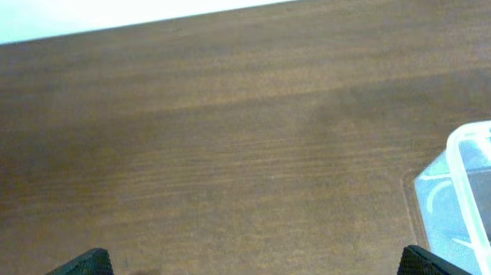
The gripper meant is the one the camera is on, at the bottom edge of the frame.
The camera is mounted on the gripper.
Identify whether the container seen at [487, 193] is left or right of the gripper in the image. Reply in plain English. -> That's right.
100mm forward along the gripper axis — would that still leave it short of the container seen at [487, 193]? (yes/no) -> Yes
